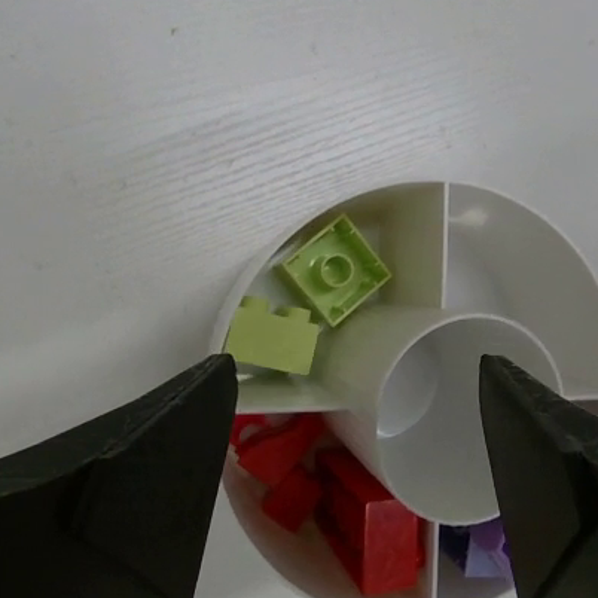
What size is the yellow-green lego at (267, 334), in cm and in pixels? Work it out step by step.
True size ≈ 3.0 cm
Endpoints: (231, 325), (315, 346)
Size in the image = √((315 - 231)² + (346 - 325)²) = 87 px
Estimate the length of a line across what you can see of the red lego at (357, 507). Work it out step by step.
True size ≈ 5.6 cm
Endpoints: (320, 451), (410, 586)
Size in the image = √((410 - 320)² + (586 - 451)²) = 162 px
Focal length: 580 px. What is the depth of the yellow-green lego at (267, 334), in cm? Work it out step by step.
Distance = focal length · true size / size in the image = 580 · 3.0 / 87 = 20.0 cm
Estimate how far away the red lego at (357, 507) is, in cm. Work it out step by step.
Distance = focal length · true size / size in the image = 580 · 5.6 / 162 = 20.0 cm
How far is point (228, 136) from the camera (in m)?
0.257
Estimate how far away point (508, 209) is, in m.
0.198
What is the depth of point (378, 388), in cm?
15.8
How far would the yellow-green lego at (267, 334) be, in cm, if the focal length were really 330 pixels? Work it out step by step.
Distance = focal length · true size / size in the image = 330 · 3.0 / 87 = 11.4 cm
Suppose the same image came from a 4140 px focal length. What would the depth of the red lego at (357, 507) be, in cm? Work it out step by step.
Distance = focal length · true size / size in the image = 4140 · 5.6 / 162 = 143.1 cm
